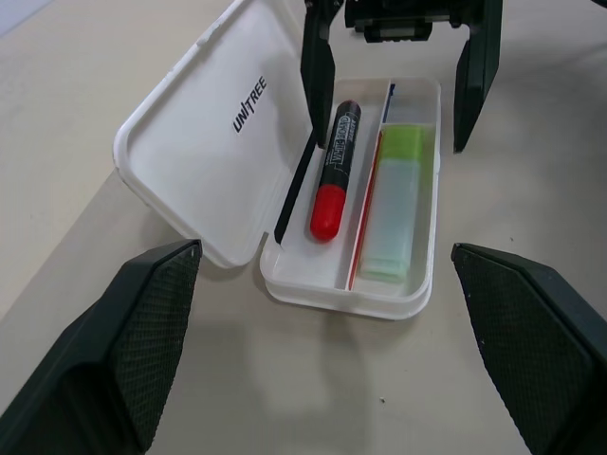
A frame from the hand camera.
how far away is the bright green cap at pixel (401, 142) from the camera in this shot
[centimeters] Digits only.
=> 24.4
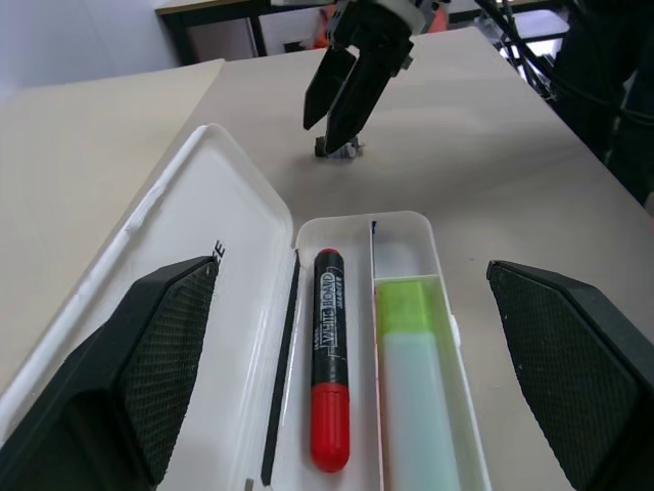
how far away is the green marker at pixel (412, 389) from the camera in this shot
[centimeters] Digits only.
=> 18.2
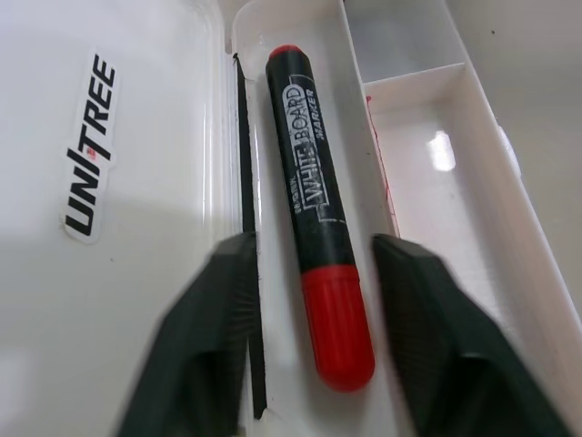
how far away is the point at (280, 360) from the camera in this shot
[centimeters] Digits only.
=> 10.2
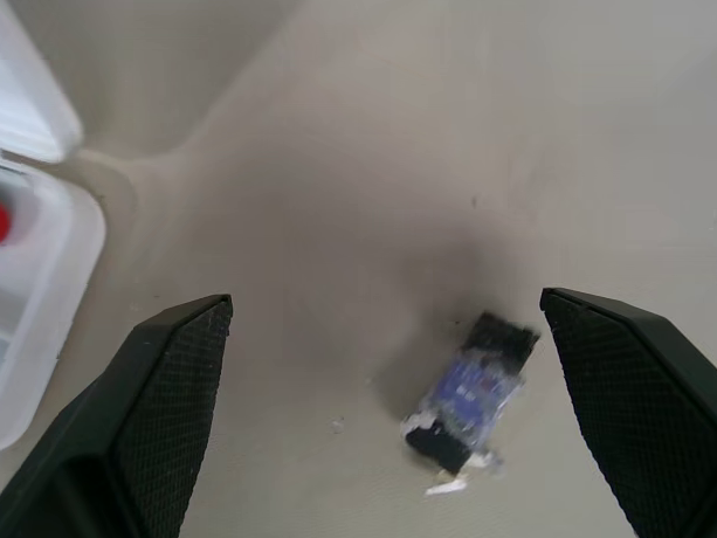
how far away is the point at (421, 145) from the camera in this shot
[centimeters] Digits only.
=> 14.5
